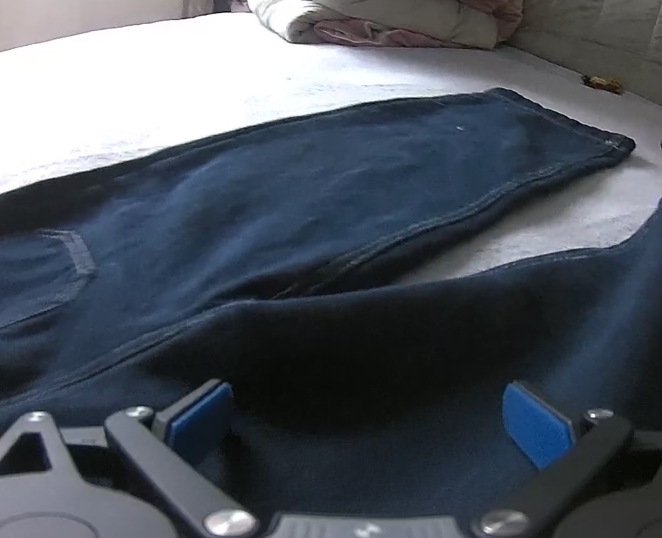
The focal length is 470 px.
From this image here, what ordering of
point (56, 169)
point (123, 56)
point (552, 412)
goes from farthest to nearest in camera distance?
1. point (123, 56)
2. point (56, 169)
3. point (552, 412)

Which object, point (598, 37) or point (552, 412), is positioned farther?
point (598, 37)

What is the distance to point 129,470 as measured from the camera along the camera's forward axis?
0.077 m

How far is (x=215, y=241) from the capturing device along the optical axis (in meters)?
0.243

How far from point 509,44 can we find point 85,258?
1.071 meters

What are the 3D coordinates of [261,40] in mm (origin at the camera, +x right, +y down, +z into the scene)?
(-142, -446, 839)

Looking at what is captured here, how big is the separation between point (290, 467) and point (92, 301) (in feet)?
0.403

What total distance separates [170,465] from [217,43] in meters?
0.898

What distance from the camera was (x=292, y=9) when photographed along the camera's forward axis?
0.833 meters

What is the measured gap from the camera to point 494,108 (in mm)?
475

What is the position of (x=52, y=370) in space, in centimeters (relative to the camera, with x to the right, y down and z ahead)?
(-11.1, 3.9, 15.9)

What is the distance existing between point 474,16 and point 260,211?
33.69 inches

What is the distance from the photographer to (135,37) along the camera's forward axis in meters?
0.944

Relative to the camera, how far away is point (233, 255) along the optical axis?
22.7 centimetres

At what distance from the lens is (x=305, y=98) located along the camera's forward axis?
1.611ft

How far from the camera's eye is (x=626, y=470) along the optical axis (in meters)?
0.075

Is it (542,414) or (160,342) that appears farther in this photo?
(160,342)

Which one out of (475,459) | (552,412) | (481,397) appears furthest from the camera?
(481,397)

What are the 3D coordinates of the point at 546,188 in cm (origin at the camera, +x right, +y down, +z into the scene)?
(16.3, -6.2, 32.7)

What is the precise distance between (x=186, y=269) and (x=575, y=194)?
0.294m

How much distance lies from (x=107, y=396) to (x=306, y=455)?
0.074 meters

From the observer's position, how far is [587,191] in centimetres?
34.3

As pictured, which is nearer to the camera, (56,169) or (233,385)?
(233,385)
